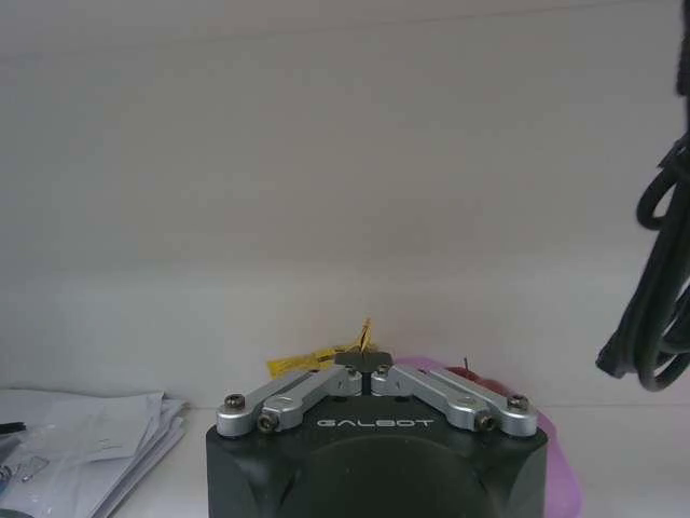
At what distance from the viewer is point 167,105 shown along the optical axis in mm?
387

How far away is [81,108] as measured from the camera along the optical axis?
395 millimetres

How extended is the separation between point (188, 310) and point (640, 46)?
1.537 feet

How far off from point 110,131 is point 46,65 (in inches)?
3.14

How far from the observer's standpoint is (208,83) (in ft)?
1.241

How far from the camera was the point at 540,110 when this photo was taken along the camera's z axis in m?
0.355

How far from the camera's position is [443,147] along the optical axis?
0.371 m

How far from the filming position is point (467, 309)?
0.411 m

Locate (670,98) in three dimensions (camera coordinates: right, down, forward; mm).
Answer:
(270, -134, 343)

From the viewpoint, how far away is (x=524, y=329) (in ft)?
1.337

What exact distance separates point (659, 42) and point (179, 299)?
48.2 cm

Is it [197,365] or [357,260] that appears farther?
[197,365]

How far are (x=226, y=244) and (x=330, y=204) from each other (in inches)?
4.37

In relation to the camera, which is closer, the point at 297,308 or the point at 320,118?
the point at 320,118

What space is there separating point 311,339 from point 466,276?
0.550 feet

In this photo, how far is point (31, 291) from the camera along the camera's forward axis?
1.474 feet

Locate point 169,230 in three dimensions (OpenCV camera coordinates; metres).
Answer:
(-0.169, -0.032, 0.419)

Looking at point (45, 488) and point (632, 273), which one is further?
point (632, 273)

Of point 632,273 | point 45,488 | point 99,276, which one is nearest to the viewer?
point 45,488

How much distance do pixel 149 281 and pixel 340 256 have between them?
7.85 inches

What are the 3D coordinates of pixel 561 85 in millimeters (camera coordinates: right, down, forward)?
(184, -147, 349)

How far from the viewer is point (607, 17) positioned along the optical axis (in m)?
0.333

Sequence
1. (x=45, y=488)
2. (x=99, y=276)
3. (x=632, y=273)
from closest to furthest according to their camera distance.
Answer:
(x=45, y=488) → (x=632, y=273) → (x=99, y=276)
